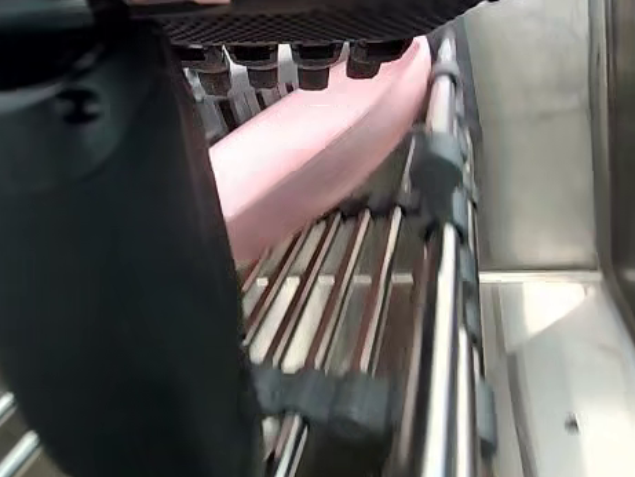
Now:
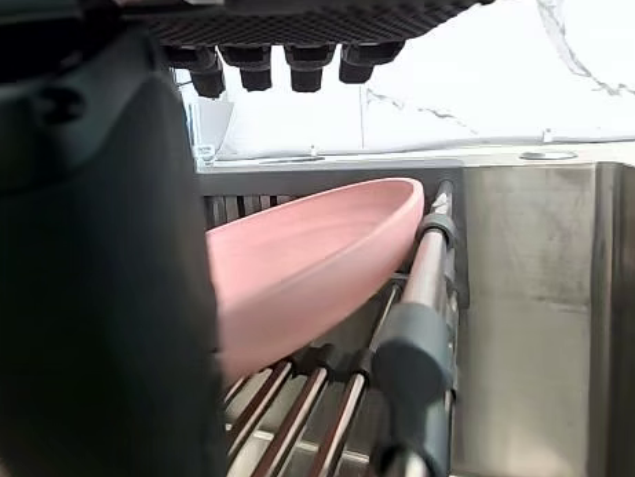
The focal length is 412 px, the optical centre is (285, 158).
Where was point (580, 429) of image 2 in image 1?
[587, 215]
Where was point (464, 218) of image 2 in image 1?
[469, 61]
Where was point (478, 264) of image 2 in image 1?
[485, 98]
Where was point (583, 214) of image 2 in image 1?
[578, 30]
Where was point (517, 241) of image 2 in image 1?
[519, 70]
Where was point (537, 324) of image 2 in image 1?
[543, 138]
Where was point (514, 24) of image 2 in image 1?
out of view
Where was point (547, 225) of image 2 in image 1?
[546, 48]
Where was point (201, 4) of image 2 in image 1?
on the gripper
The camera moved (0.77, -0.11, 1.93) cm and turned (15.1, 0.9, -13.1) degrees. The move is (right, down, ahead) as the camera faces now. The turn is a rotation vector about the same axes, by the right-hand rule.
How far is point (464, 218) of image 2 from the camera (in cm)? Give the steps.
Match in image 1: (469, 61)
Lens distortion: small
With the camera's turn undone = (469, 61) rotated by (-15.1, -0.9, 13.1) degrees = (464, 213)
Disparity in y = 213 - 218 = -5 px, too small to triangulate
Estimated depth ≈ 21.9 cm
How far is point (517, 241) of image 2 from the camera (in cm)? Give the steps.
Match in image 1: (519, 70)
Lens distortion: small
With the camera's turn undone = (519, 70) rotated by (-15.1, -0.9, 13.1) degrees = (511, 233)
Disparity in y = 233 - 241 = -8 px, too small to triangulate
Estimated depth ≈ 21.2 cm
